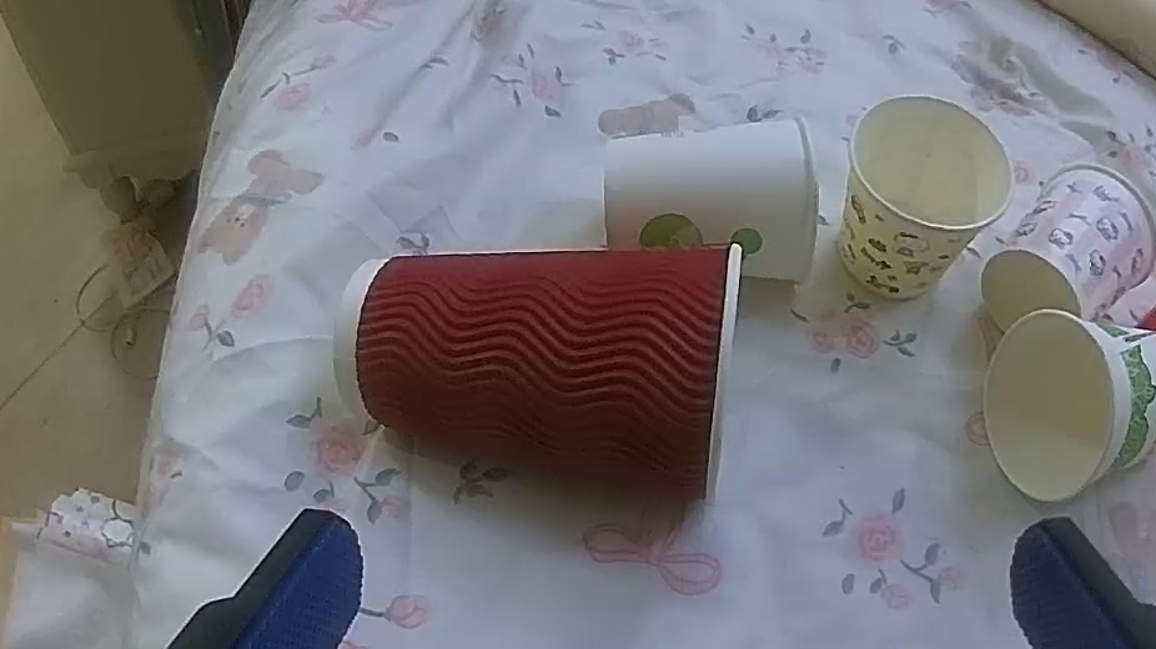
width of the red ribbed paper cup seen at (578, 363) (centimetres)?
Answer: around 6.8 cm
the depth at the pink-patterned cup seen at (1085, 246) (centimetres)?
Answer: around 29.4 cm
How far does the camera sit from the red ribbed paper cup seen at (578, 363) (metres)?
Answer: around 0.218 m
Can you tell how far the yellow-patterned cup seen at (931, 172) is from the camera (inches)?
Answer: around 11.7 in
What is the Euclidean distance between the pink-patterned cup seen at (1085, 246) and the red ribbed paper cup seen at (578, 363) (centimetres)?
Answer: around 21.7 cm
